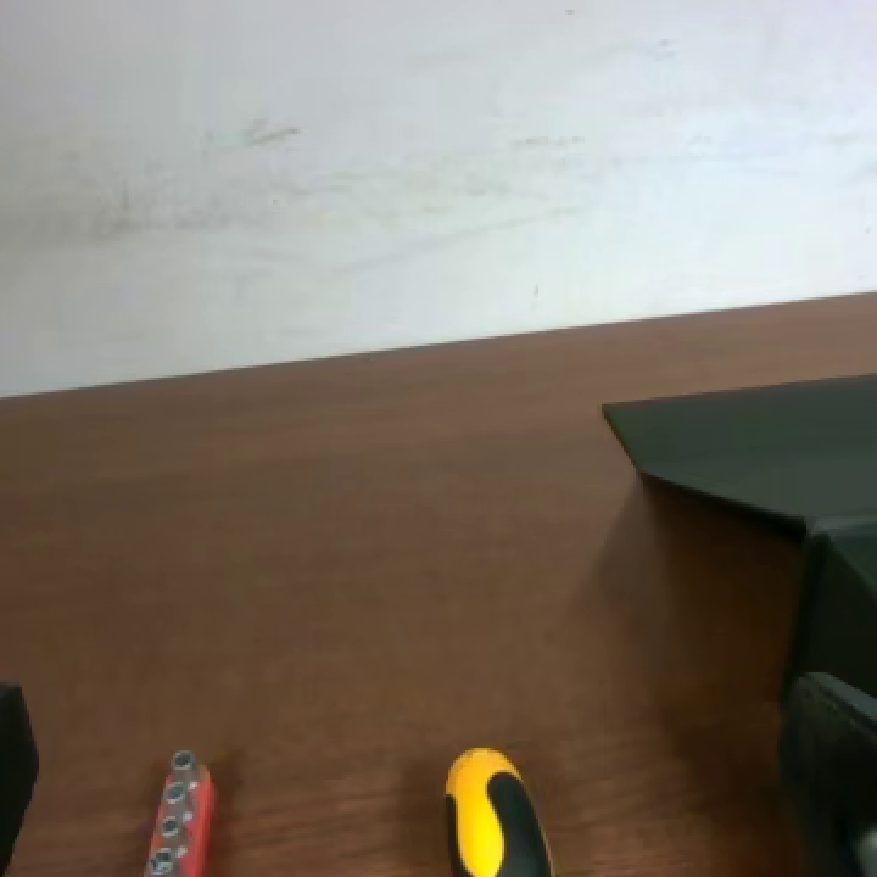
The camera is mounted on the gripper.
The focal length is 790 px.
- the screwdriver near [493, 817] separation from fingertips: 16.7 cm.
